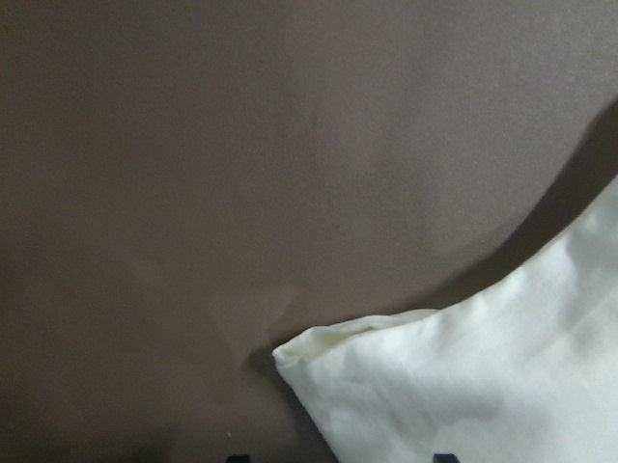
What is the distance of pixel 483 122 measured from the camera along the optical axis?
0.173 m

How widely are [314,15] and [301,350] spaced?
0.124m

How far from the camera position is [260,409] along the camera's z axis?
0.587 feet

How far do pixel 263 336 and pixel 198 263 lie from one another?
0.038 meters

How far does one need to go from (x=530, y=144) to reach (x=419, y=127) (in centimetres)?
4.5

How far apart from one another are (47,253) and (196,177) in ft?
0.200

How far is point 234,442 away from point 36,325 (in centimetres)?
8.8

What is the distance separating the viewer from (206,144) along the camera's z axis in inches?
6.50

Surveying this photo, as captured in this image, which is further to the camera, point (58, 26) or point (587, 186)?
point (587, 186)

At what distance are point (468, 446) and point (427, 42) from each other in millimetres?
154

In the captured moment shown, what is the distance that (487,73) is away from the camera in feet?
0.560

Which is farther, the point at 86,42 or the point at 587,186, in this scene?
the point at 587,186

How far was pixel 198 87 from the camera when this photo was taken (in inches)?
6.40

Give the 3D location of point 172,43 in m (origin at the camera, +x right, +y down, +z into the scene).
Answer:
(-0.049, -0.068, 0.160)

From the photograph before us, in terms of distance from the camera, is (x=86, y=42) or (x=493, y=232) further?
(x=493, y=232)

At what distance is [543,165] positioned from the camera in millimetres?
176

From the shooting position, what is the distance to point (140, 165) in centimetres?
16.4

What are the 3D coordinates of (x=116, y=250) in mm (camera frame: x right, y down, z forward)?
(-72, 6, 167)

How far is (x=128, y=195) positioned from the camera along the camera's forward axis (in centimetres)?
16.5

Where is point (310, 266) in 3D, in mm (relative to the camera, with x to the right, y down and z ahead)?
(0, 13, 174)

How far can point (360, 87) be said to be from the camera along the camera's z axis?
16.8 cm
